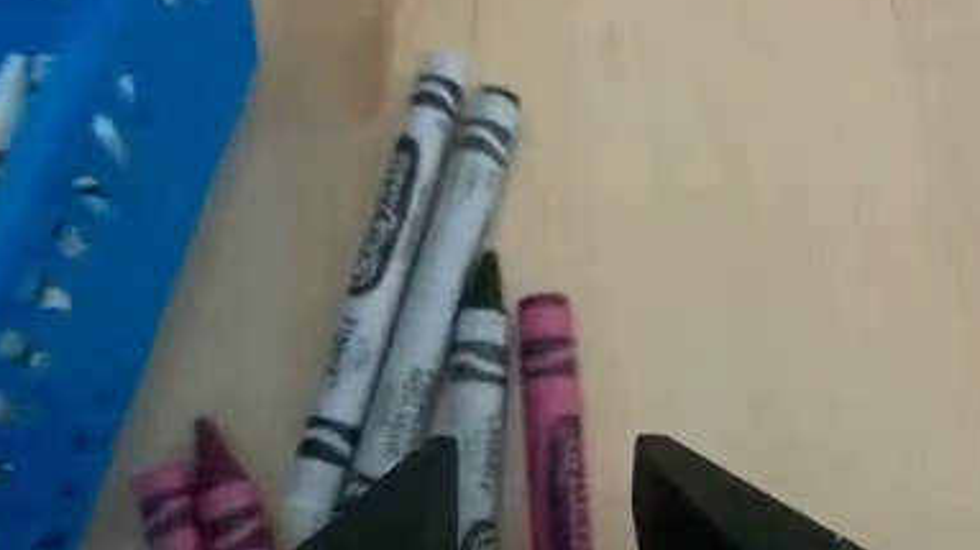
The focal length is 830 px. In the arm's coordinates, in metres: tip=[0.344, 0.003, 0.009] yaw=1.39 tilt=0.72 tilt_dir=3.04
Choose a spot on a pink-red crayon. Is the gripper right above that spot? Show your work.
Pink-red crayon: at (556, 484)
Where the gripper would land: (551, 481)
Gap right in the picture ~ 0.001 m
Gap up in the picture ~ -0.001 m
Picture right, in the arm's axes = (cos(yaw), sin(yaw)) = (cos(1.39), sin(1.39)) = (0.180, 0.984)
Picture up, in the arm's axes = (-sin(yaw), cos(yaw)) = (-0.984, 0.180)
Move = gap right * picture right + gap up * picture up = 0.001 * (0.180, 0.984) + (-0.001) * (-0.984, 0.180) = (0.001, 0.001) m
New position = tip + move = (0.344, 0.003) + (0.001, 0.001) = (0.345, 0.004) m
Distance to move = sqrt(0.001**2 + 0.001**2) = 0.001 m
Lined up (within 0.02 m)? 0.001 < 0.02, so yes
